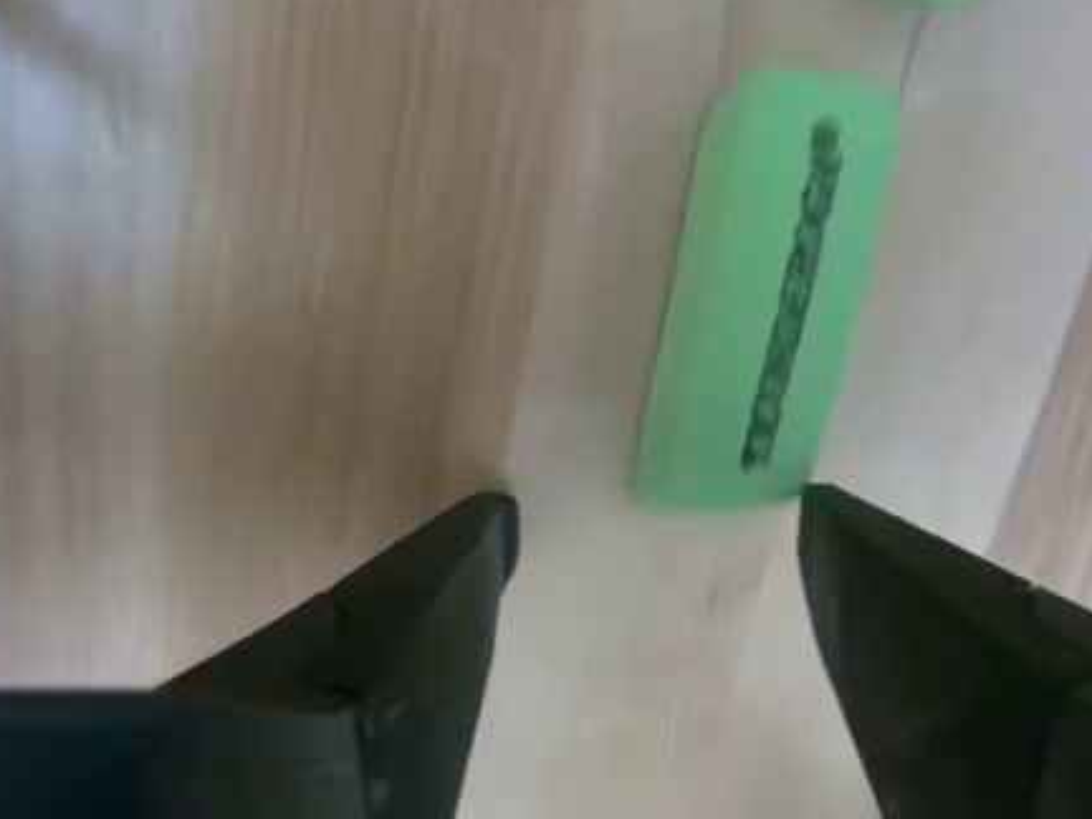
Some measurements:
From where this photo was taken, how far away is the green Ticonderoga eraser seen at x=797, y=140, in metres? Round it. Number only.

0.09

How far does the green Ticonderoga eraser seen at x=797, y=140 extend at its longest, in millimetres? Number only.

54

